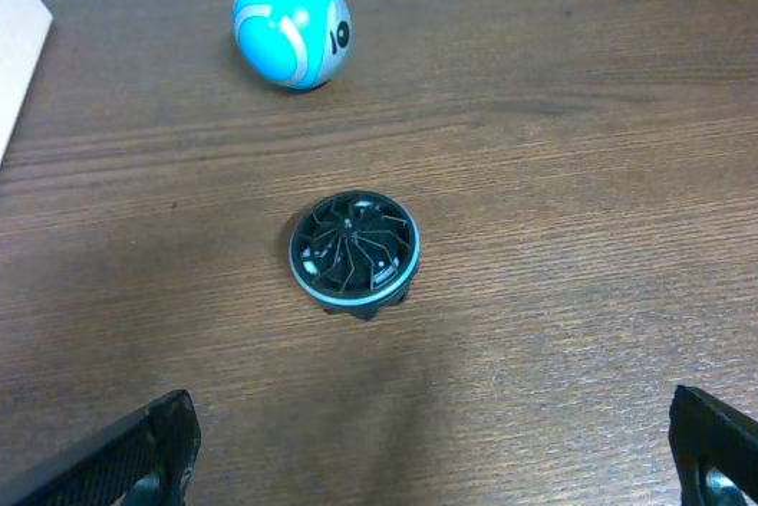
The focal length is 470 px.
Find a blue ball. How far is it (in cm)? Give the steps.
Pixel: (292, 22)
Edges: (236, 38), (353, 38)
Size in the image = 353 − 236 = 117 px
True size ≈ 5.9 cm
Distance from the camera = focal length × true size ÷ size in the image = 470 × 5.9 ÷ 117 = 23.7 cm
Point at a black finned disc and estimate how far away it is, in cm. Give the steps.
Pixel: (353, 249)
Edges: (289, 251), (418, 251)
Size in the image = 418 − 289 = 129 px
True size ≈ 5.2 cm
Distance from the camera = focal length × true size ÷ size in the image = 470 × 5.2 ÷ 129 = 18.9 cm
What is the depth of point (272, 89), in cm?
26.6
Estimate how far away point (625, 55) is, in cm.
27.4
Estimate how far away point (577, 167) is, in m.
0.23
